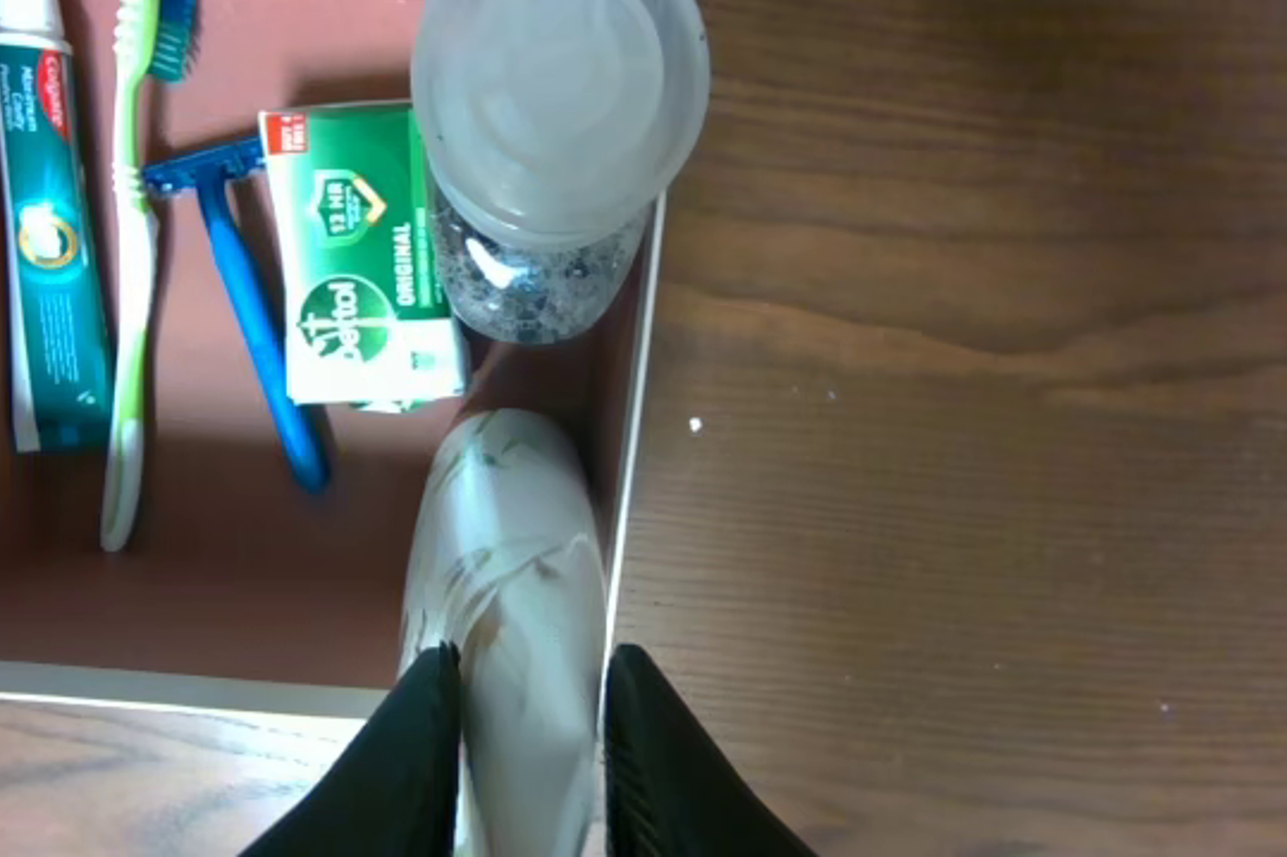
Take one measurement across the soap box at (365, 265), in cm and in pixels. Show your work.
Physical size ≈ 8.5 cm
Edge pixels: (349, 106), (380, 398)
Size in the image = √((380 - 349)² + (398 - 106)²) = 294 px
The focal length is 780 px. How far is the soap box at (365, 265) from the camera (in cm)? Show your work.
Depth = focal length × physical size / size in the image = 780 × 8.5 / 294 = 22.6 cm
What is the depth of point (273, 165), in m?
0.222
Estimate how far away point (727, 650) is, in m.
0.292
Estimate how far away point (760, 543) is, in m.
0.282
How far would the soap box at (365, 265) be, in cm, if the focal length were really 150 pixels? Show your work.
Depth = focal length × physical size / size in the image = 150 × 8.5 / 294 = 4.3 cm
